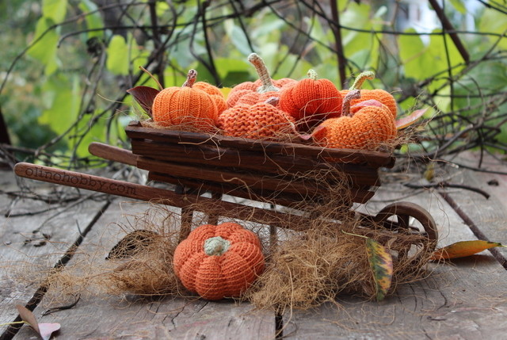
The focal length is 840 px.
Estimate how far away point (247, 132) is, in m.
0.66
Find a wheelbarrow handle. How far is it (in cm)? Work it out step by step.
Pixel: (93, 183)
Endpoints: (14, 167), (179, 199)
Size in the image = √((179 − 14)² + (199 − 167)²) = 168 px
Actual size ≈ 13.9 cm
Depth = focal length × actual size / size in the image = 840 × 13.9 / 168 = 69.5 cm
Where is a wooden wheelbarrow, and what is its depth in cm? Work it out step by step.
Pixel: (242, 179)
Endpoints: (20, 163), (429, 214)
Size in the image = √((429 − 20)² + (214 − 163)²) = 412 px
Actual size ≈ 33.0 cm
Depth = focal length × actual size / size in the image = 840 × 33.0 / 412 = 67.3 cm
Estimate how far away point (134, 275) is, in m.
0.65
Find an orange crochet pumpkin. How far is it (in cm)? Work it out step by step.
Pixel: (219, 260)
Endpoints: (174, 268), (261, 253)
Size in the image = √((261 − 174)² + (268 − 253)²) = 88 px
Actual size ≈ 6.7 cm
Depth = focal length × actual size / size in the image = 840 × 6.7 / 88 = 64.0 cm
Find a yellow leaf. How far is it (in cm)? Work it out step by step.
Pixel: (463, 249)
Endpoints: (432, 255), (505, 246)
Size in the image = √((505 − 432)² + (255 − 246)²) = 74 px
Actual size ≈ 6.1 cm
Depth = focal length × actual size / size in the image = 840 × 6.1 / 74 = 69.2 cm
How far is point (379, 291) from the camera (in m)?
0.62
